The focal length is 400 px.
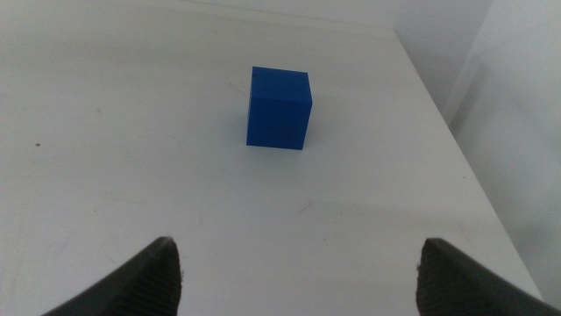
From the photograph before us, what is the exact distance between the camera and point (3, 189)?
26.4cm

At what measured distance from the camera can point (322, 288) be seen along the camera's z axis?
251 mm

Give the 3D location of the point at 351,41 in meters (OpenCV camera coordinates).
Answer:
(0.100, -0.165, 0.568)

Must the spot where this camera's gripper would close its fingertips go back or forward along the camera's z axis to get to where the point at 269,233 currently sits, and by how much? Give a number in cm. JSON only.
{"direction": "forward", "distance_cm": 15.8}

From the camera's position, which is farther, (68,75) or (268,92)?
(68,75)

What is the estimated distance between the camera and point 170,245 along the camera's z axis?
10.7 centimetres

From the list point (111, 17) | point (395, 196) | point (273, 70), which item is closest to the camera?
point (395, 196)

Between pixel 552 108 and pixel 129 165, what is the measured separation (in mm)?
484

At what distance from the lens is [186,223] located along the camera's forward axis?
27.0cm

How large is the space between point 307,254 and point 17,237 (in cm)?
18.0

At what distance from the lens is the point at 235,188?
302 millimetres

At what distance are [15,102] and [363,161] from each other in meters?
0.300

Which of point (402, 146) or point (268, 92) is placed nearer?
point (268, 92)

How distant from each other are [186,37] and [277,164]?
0.790ft

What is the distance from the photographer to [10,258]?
0.752 feet

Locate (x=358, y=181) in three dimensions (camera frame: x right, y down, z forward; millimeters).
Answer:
(65, 20, 334)

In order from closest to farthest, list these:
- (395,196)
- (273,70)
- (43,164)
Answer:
(43,164), (395,196), (273,70)

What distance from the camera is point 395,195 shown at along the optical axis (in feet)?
1.082

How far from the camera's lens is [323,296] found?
0.247 meters

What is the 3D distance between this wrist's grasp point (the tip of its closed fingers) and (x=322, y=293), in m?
0.141

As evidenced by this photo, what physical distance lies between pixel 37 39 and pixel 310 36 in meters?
0.330

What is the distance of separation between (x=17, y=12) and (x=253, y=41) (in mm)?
273

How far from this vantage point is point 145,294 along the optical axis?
0.089 metres

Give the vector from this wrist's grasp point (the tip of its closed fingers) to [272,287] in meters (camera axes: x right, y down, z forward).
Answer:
(-0.012, 0.049, 0.126)

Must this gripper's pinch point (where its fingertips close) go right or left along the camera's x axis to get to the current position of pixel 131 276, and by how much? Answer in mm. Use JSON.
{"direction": "left", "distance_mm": 39}

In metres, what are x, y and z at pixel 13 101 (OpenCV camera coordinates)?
(-0.222, -0.046, 0.331)

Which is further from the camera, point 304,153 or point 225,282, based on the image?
point 304,153
